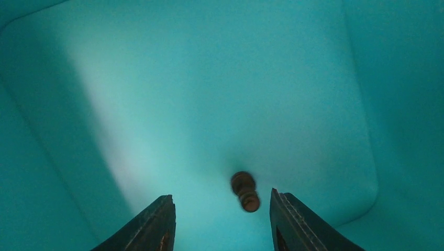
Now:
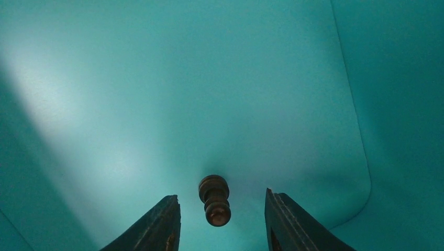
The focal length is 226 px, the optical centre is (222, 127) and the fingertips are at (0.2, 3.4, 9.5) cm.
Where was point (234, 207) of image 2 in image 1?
[261, 197]
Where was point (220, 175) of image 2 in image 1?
[247, 171]
